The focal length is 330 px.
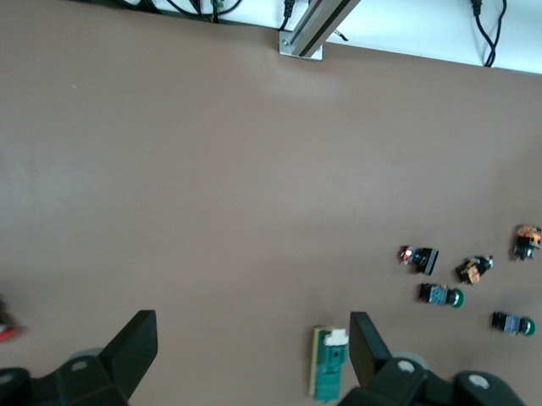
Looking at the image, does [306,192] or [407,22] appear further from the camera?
[407,22]

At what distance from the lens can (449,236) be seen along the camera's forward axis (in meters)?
0.677

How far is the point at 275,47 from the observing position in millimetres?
572

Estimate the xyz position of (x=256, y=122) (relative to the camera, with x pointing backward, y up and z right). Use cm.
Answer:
(-56.6, 14.6, -3.0)

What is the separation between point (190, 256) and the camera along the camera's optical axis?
1.763 feet

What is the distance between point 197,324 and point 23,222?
0.992 ft

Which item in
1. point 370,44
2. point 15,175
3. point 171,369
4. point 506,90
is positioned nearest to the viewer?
point 15,175

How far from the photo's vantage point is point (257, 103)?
0.566 metres

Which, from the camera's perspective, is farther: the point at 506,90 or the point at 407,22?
the point at 506,90

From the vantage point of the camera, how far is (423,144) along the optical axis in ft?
2.163

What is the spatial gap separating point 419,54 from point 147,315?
72.4 centimetres

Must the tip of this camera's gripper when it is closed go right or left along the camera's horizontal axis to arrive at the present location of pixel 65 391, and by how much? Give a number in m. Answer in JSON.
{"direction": "left", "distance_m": 0.049}

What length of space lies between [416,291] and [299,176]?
33.5 centimetres

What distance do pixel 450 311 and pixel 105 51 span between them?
2.611 ft

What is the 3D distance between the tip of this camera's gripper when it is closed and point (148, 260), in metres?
0.403

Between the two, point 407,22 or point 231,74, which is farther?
point 407,22

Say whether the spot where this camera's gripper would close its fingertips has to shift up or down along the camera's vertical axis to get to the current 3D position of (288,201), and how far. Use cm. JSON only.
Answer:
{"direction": "up", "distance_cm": 7.1}

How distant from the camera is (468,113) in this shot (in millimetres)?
690

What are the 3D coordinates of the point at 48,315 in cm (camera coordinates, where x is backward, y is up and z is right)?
(-48.3, -16.2, -33.4)

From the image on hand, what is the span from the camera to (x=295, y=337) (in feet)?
1.924

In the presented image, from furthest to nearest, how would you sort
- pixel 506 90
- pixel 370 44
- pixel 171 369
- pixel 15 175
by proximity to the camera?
pixel 506 90, pixel 370 44, pixel 171 369, pixel 15 175

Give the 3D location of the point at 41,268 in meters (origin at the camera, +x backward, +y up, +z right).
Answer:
(-0.480, -0.091, -0.342)

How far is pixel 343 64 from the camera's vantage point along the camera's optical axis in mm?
610

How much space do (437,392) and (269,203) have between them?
0.481 m

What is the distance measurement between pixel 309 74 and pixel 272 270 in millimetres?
358

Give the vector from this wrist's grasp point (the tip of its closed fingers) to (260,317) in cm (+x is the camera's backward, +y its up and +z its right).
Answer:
(-40.5, -13.1, -1.3)

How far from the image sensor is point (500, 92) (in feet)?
2.343
